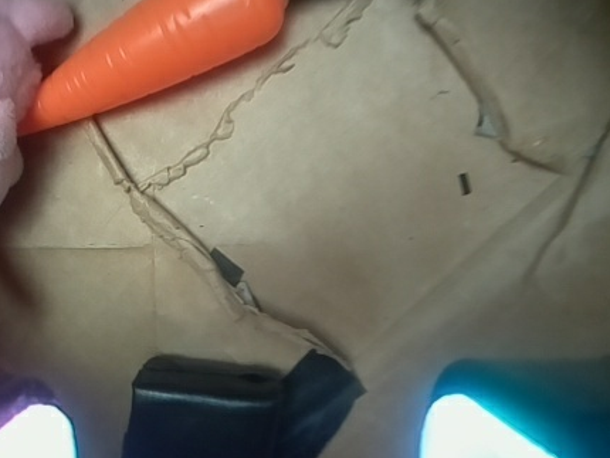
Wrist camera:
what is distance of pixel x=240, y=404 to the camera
14.0 cm
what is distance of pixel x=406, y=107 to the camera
15.7 cm
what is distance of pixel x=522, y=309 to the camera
15.9 cm
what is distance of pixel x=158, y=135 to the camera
15.2 cm
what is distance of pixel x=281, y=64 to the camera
15.2 cm
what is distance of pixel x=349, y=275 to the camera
16.3 cm
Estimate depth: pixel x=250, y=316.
16.0 cm
